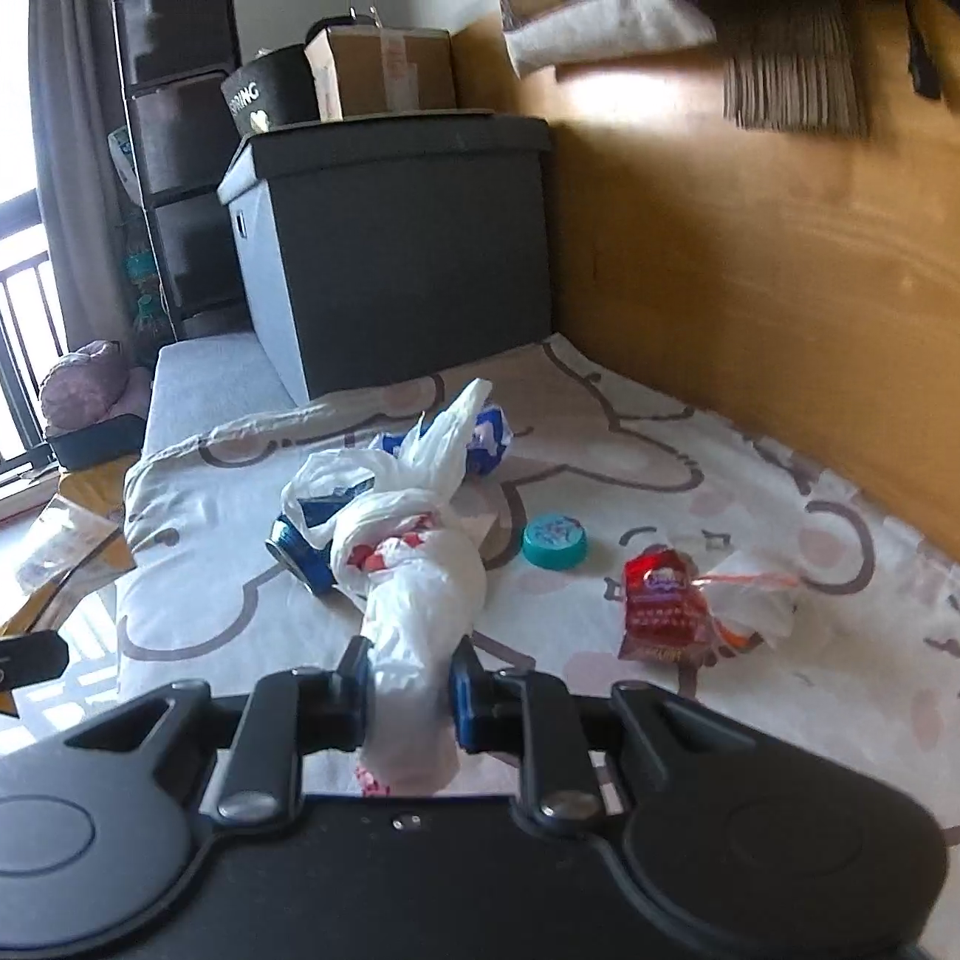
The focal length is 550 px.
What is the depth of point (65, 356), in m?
1.273
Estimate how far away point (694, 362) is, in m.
0.526
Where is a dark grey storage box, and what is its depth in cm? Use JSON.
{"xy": [392, 241], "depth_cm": 58.0}
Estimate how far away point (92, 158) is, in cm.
124.1
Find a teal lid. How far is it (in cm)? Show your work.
Location: (552, 541)
Opposite edges: (522, 542), (586, 542)
Size in the image = 586 − 522 = 64 px
True size ≈ 4.8 cm
Distance from the camera = focal length × true size ÷ size in the image = 550 × 4.8 ÷ 64 = 41.2 cm
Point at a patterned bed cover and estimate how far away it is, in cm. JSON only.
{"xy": [199, 568], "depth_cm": 44.2}
